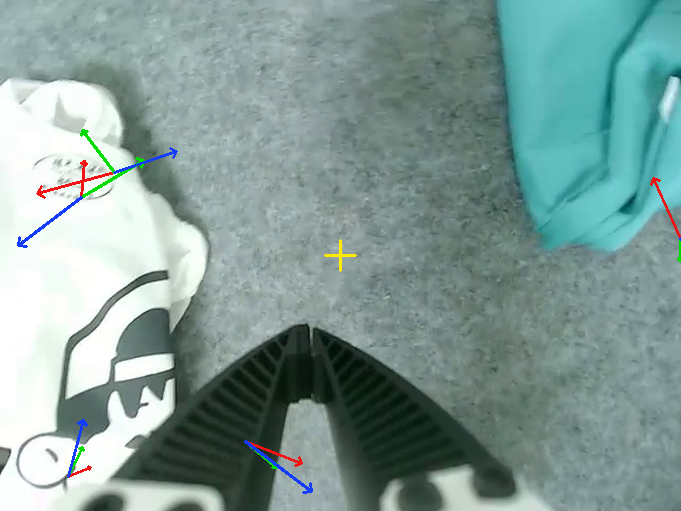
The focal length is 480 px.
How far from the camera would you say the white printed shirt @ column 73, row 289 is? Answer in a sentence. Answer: I'd say 201 millimetres.
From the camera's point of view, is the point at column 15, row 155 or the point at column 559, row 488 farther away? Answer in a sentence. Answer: The point at column 559, row 488, it's more distant.
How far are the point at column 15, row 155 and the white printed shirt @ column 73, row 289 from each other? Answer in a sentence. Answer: I'd say 66 millimetres.
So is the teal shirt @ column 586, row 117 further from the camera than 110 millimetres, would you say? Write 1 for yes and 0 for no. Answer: 1
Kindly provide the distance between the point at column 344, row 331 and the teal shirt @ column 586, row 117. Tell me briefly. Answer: Just about 158 millimetres.
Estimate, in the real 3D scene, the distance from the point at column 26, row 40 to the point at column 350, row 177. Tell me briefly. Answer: 187 millimetres
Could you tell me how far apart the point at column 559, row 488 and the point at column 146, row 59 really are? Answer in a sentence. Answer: The distance is about 319 millimetres.
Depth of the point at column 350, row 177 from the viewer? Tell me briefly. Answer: About 253 millimetres.
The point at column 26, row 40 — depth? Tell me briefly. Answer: Estimated at 253 millimetres.
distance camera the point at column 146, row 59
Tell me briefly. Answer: Roughly 252 millimetres from the viewpoint.
